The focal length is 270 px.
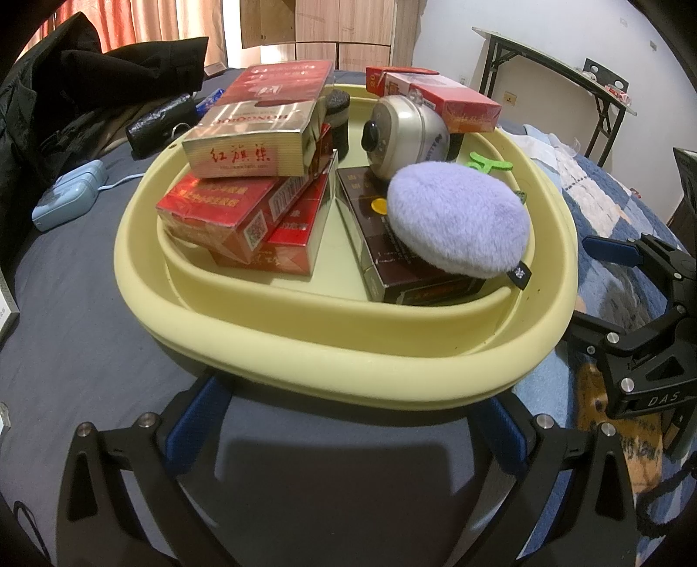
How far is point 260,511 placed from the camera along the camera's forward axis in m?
0.070

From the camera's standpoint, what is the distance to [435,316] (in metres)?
0.076

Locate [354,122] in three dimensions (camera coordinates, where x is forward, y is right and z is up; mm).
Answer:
(189, 5, 131)

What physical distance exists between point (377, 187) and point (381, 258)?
45 millimetres

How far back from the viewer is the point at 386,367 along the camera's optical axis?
0.198 feet

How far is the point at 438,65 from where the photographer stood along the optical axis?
1258mm

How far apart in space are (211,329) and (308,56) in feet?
6.081

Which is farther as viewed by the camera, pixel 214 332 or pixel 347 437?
pixel 347 437

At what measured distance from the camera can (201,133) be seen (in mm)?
77

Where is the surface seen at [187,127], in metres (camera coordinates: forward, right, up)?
(0.199, -0.159, 0.158)

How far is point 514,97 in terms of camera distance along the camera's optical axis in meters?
1.162

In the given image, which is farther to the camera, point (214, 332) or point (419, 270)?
point (419, 270)

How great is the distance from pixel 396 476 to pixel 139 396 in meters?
0.113

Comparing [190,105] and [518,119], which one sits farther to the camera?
[518,119]

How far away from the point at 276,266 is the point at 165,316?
0.054m

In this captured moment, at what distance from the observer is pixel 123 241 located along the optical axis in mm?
83

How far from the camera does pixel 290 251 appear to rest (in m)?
0.104

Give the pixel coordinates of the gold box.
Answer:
(248, 151)
